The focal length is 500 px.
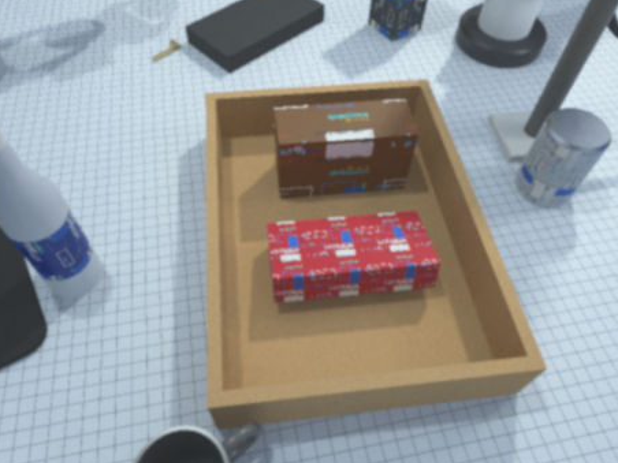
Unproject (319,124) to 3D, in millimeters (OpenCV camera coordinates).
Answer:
(12, -125, 585)

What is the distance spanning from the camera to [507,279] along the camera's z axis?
50.8 cm

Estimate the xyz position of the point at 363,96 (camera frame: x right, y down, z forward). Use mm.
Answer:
(73, -183, 673)

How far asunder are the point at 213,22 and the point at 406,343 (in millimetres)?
593

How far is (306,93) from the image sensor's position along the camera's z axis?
657mm

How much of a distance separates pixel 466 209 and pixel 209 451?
1.190 feet

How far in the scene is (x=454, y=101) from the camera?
766 millimetres

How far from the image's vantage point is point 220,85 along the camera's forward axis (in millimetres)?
771

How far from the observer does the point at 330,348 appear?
0.537m

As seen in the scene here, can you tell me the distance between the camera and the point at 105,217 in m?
0.625

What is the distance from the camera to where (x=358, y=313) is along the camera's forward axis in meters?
0.561

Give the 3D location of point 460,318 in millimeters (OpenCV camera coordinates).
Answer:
(166, 95, 561)

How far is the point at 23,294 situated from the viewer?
553 mm

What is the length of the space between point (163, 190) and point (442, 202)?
359mm

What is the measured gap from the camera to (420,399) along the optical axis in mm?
492
